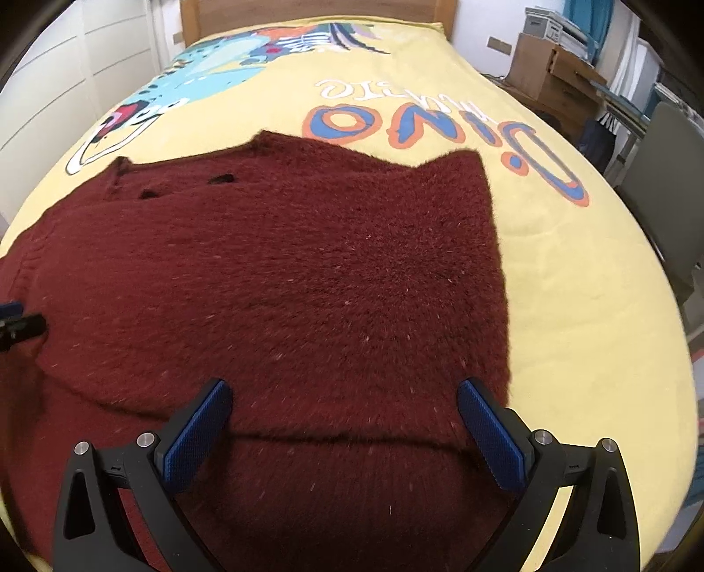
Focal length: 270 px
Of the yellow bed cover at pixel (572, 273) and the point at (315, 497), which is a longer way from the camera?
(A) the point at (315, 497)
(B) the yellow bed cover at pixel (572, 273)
(B) the yellow bed cover at pixel (572, 273)
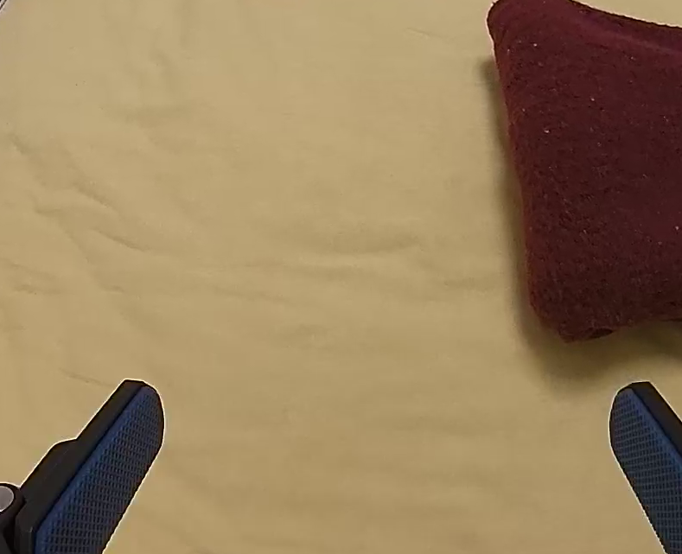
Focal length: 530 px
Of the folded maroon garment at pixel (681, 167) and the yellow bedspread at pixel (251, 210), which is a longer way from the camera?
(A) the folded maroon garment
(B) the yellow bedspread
(B) the yellow bedspread
